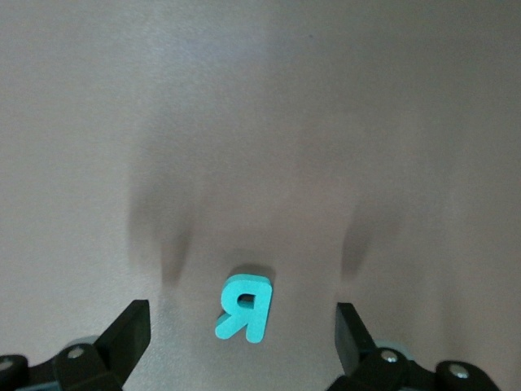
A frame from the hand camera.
- is the teal letter thinner than 1 cm across
- no
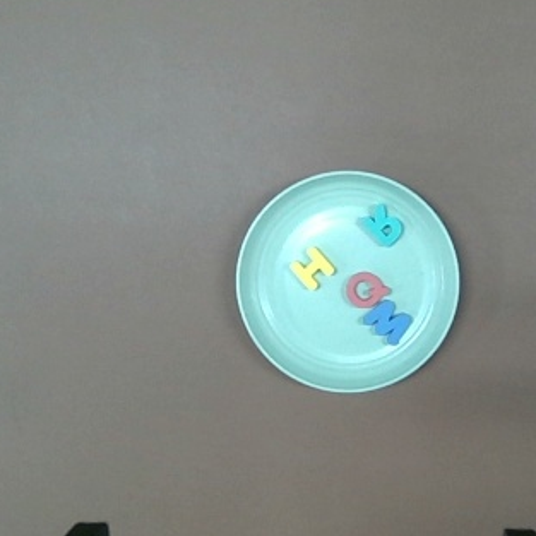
- is the mint green plate thinner than 30 cm across
- yes
